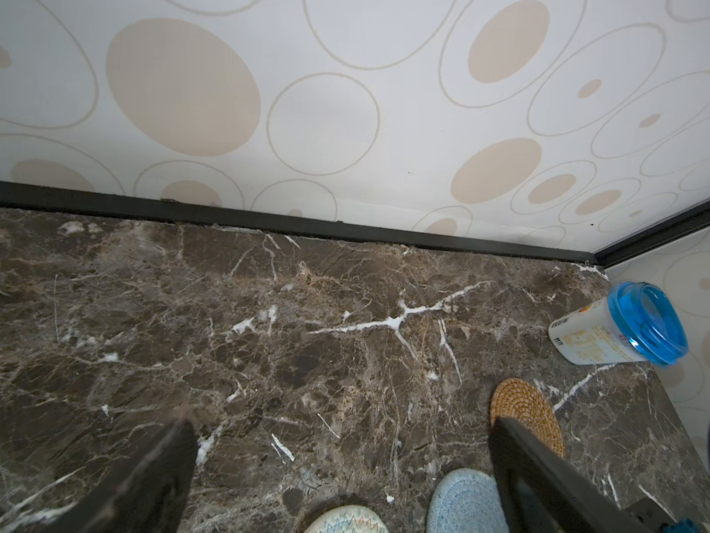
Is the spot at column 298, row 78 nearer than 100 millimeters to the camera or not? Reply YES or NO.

NO

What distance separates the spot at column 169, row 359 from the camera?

231 millimeters

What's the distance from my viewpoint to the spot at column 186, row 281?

259 millimeters

